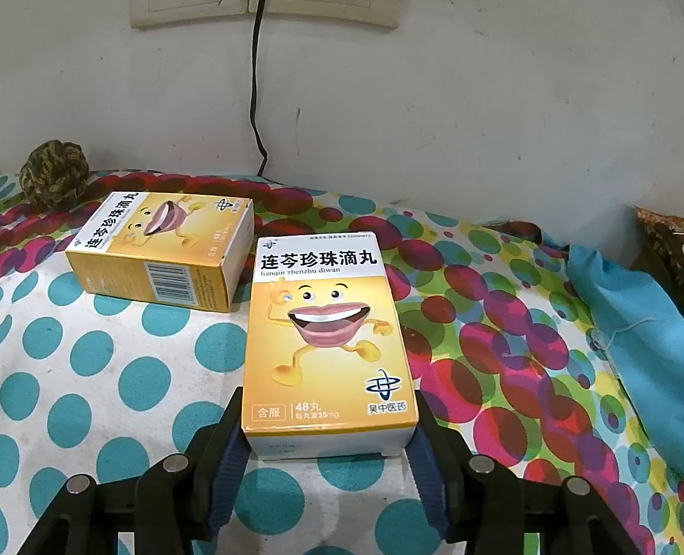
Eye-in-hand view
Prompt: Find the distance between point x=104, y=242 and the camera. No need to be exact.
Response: 129 mm

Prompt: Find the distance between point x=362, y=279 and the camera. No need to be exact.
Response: 127 mm

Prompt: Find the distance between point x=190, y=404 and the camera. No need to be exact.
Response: 115 mm

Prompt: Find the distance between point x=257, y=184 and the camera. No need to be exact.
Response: 226 mm

